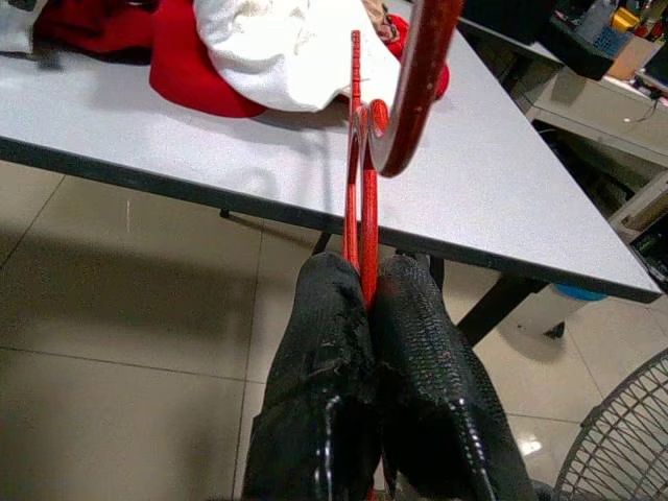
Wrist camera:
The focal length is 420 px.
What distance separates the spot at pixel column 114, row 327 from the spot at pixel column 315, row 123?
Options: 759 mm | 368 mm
759 mm
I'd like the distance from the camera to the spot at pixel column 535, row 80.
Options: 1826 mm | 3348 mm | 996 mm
996 mm
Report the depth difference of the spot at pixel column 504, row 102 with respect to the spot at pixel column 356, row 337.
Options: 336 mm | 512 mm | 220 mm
512 mm
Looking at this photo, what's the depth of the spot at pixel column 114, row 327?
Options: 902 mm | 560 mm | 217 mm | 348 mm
902 mm
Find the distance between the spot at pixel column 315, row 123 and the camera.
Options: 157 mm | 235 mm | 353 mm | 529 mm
353 mm
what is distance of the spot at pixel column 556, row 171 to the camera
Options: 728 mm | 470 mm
470 mm
